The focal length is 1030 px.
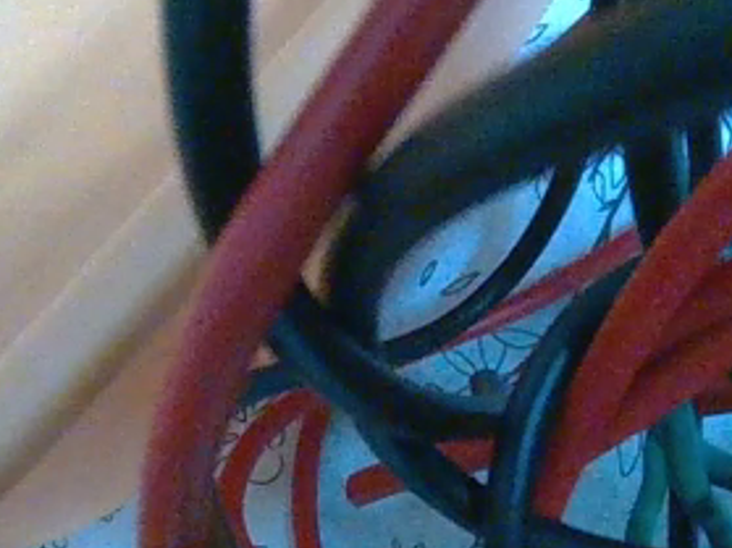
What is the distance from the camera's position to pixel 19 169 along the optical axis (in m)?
0.144

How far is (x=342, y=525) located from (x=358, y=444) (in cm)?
1.0

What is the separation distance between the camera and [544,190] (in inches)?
5.35

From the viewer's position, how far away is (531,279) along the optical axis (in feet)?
0.432

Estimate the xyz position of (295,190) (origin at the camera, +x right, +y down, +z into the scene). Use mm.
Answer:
(-4, -5, 57)

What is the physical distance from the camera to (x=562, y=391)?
0.250 ft

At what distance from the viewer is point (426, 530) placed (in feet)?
0.410

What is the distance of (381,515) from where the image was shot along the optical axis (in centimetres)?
12.6

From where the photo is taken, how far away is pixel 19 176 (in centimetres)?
14.4

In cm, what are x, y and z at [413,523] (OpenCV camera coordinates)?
(0.6, 3.1, 12.5)

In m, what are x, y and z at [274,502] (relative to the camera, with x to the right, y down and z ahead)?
(-0.011, 0.029, 0.129)

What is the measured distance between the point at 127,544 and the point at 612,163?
0.080 meters

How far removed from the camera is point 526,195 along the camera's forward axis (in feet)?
0.447

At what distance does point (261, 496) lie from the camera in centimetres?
12.9
